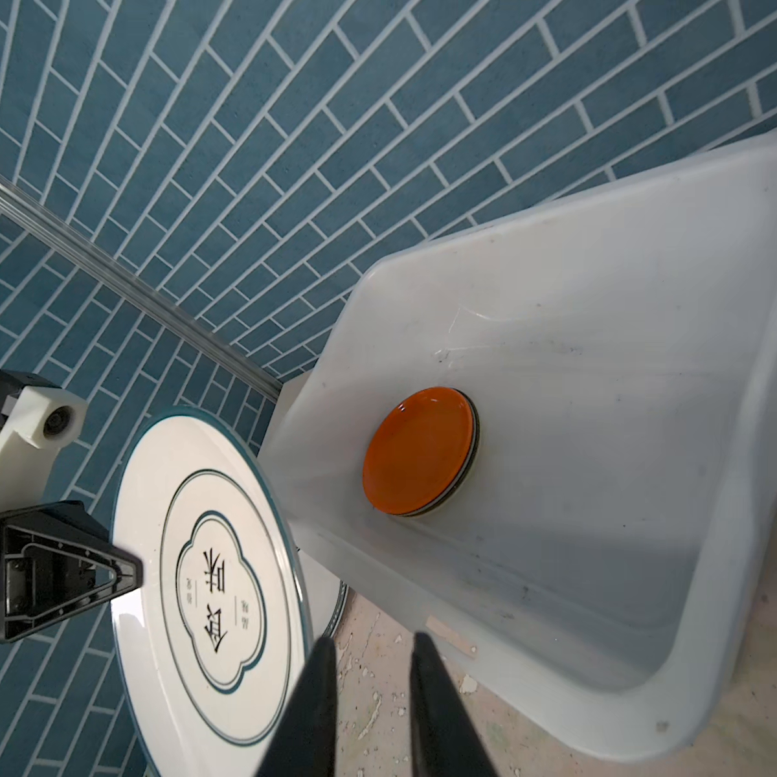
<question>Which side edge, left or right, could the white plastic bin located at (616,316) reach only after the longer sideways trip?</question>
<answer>left</answer>
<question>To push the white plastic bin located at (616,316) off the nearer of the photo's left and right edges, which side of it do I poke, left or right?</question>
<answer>left</answer>
